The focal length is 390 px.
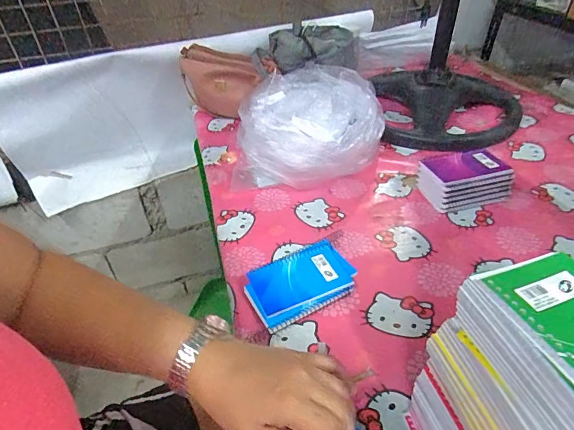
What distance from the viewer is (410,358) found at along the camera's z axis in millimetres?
468

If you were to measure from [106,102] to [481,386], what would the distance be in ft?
3.349

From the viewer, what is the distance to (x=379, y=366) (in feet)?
1.504

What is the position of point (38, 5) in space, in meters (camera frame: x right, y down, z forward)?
(-0.548, -0.462, 0.872)

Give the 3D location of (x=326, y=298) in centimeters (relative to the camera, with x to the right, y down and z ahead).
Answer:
(5.4, 11.4, 52.5)

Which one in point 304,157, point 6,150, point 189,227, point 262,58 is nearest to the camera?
point 304,157

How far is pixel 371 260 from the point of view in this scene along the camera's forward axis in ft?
1.958

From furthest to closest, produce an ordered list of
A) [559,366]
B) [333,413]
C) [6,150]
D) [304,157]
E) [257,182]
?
[6,150] > [257,182] > [304,157] > [333,413] > [559,366]

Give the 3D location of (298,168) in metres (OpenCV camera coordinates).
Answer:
(0.021, -0.082, 0.702)

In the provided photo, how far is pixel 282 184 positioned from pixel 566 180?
52.7cm

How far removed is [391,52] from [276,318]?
887 millimetres

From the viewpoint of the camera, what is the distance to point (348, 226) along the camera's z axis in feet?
2.150

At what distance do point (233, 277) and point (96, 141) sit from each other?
70.2 centimetres

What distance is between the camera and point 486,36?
1168mm

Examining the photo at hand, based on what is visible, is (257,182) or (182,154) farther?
(182,154)

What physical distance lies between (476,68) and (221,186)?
0.856 meters

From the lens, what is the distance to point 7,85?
0.896 metres

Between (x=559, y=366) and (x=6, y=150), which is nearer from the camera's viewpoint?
(x=559, y=366)

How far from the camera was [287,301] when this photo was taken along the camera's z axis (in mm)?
519

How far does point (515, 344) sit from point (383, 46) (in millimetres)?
1027

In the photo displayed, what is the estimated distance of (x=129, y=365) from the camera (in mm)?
315

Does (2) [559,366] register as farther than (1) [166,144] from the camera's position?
No

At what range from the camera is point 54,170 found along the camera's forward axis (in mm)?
1039
